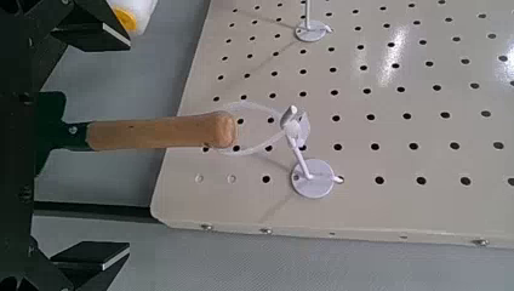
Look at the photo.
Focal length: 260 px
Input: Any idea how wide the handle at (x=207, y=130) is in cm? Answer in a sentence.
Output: I'd say 1.5 centimetres.
